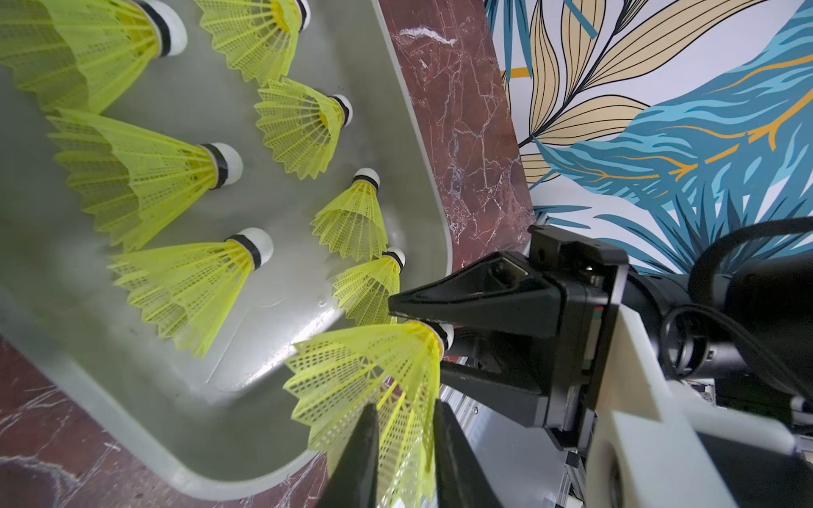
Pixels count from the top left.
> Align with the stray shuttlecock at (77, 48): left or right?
left
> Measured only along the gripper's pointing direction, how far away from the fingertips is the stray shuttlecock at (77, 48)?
87 mm
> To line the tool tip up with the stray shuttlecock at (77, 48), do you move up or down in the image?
up
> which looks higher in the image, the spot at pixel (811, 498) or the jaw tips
the jaw tips
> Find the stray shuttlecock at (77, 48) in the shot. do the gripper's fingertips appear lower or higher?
lower
